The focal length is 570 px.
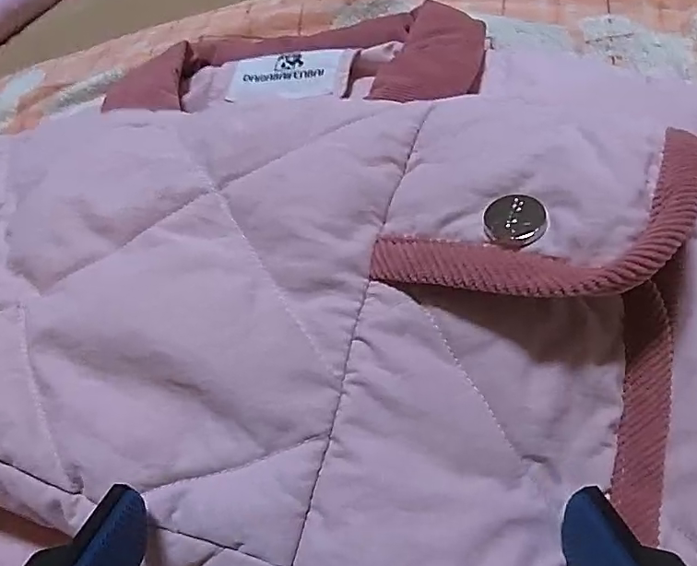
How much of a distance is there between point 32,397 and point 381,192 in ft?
0.344

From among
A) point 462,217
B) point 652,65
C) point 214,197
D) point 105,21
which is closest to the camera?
point 462,217

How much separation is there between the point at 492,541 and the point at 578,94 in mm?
222

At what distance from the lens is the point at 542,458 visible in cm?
10.7

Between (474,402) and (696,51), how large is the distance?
1.053ft

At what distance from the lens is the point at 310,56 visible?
33.1 centimetres

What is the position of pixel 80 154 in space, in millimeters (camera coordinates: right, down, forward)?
(-101, -51, 194)

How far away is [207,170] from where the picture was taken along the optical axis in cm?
16.4

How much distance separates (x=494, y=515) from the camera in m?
0.102

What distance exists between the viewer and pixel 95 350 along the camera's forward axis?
13.1 centimetres

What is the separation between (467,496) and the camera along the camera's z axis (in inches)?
4.14

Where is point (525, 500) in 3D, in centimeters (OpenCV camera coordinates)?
(3.6, 4.3, 10.3)

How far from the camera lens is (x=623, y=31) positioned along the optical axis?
0.325 meters

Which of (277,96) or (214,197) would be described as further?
(277,96)

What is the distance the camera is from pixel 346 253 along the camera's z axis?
0.138m

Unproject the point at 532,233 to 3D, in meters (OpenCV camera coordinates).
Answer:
(0.040, -0.011, 0.120)

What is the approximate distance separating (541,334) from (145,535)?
0.319 ft

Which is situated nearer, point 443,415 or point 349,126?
point 443,415

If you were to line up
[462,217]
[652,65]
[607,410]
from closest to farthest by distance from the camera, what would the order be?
[607,410] → [462,217] → [652,65]

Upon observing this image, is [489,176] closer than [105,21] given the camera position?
Yes

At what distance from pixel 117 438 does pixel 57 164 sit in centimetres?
12.6

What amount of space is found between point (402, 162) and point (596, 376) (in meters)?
0.075

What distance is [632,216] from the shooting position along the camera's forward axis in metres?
0.115
